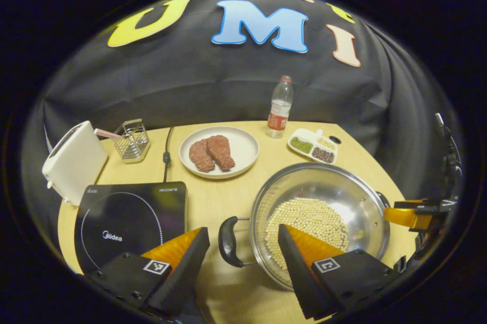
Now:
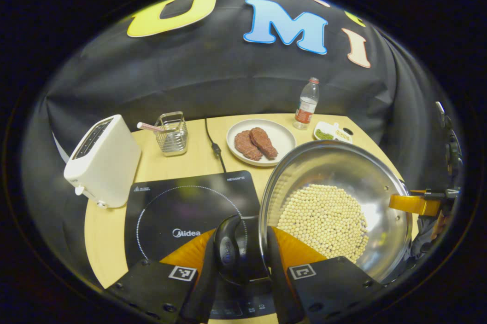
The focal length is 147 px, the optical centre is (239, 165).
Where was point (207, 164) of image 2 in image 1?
[157, 173]
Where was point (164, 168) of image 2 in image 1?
[121, 174]
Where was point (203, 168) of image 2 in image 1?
[153, 177]
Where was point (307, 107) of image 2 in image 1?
[278, 110]
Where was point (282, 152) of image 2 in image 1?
[241, 163]
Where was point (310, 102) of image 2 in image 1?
[283, 104]
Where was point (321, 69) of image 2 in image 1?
[301, 70]
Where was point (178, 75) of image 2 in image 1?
[147, 81]
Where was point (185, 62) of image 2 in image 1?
[153, 69]
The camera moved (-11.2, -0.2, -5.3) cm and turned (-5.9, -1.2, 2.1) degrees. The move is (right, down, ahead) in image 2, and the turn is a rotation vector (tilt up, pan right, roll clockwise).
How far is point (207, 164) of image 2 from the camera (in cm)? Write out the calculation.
Same point in image 1: (157, 173)
Lens distortion: too large to triangulate
Depth by eye ≈ 37.6 cm
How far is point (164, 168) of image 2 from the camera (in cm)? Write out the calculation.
Same point in image 1: (121, 174)
Lens distortion: too large to triangulate
Depth by eye ≈ 37.3 cm
